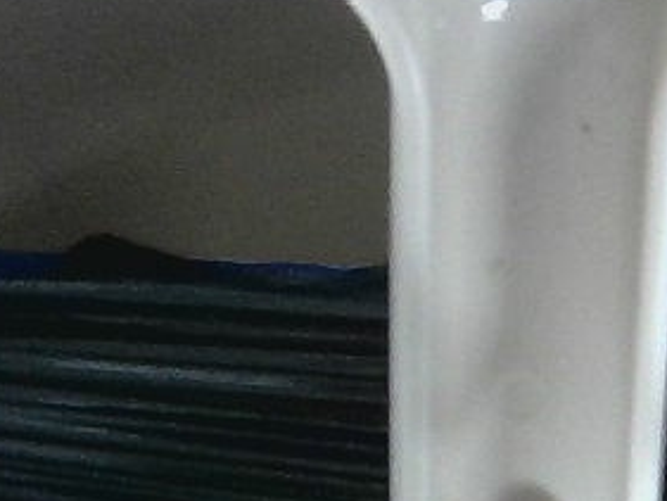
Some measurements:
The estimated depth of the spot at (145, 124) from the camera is 23.6 cm.
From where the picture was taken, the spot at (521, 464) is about 12.9 cm away.
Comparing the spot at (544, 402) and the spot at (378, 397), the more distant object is the spot at (378, 397).
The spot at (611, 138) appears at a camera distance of 13.0 cm.
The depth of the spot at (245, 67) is 22.6 cm.
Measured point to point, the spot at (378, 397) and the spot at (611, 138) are 10.3 cm apart.
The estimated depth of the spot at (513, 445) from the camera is 12.9 cm.
